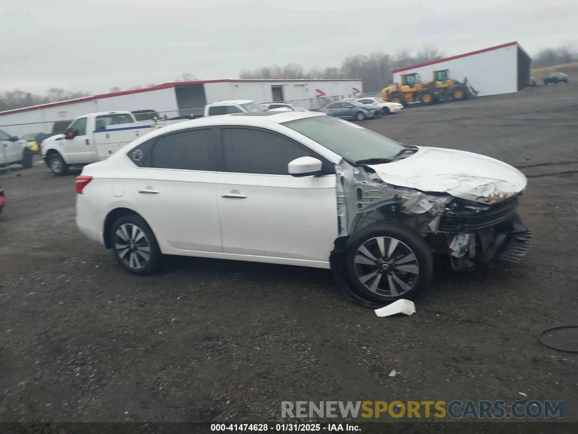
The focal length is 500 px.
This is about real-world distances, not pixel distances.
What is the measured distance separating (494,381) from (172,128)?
13.2 ft

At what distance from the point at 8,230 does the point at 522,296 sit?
8616 millimetres

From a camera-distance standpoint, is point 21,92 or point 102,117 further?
point 21,92

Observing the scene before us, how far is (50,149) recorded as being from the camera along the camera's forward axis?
16.7m

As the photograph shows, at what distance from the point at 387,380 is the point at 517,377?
844 millimetres

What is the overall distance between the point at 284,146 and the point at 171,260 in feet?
7.56

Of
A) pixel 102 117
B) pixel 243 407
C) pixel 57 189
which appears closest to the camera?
pixel 243 407

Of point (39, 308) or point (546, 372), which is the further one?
point (39, 308)

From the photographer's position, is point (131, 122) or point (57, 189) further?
point (131, 122)

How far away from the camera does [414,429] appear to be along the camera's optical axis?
2.96 metres

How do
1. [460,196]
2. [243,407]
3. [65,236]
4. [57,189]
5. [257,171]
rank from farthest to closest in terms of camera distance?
[57,189] → [65,236] → [257,171] → [460,196] → [243,407]

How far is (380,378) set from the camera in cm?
346

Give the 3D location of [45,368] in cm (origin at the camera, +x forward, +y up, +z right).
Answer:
(407, -122, -197)

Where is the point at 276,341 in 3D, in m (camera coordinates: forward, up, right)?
(4.10, -1.01, -0.10)

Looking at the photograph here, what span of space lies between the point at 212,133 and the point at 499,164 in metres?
2.96

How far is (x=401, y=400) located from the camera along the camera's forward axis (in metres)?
3.21

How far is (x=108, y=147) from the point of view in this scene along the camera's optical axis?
15.7m

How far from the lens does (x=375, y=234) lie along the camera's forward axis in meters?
4.34

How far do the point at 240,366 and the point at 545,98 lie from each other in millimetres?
33019

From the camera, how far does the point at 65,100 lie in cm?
3619

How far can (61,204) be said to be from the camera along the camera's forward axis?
11.3 m

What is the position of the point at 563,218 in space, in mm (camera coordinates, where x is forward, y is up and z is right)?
(6496, -18, 3550)

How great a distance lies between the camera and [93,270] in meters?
6.25
